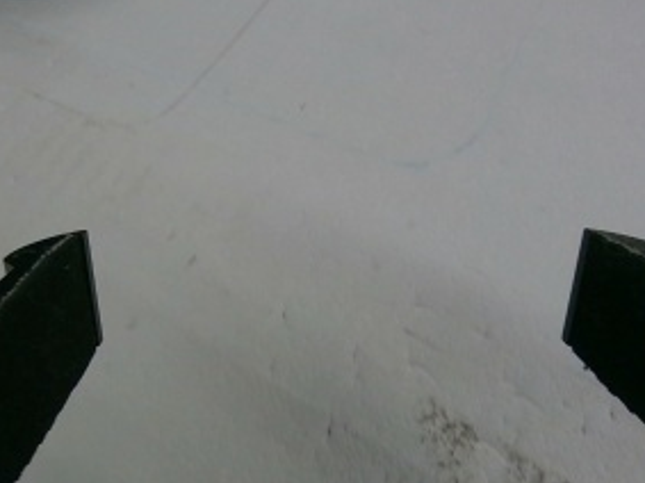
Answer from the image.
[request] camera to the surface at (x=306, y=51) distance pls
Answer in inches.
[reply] approx. 9.6 inches
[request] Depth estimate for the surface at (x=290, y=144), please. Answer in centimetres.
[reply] approx. 21.6 centimetres
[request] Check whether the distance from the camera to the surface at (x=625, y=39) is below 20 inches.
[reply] yes
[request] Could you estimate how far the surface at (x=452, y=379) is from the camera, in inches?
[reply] approx. 6.7 inches
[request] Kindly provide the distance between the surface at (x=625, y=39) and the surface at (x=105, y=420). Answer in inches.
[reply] approx. 10.8 inches
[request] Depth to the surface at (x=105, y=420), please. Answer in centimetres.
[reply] approx. 16.3 centimetres
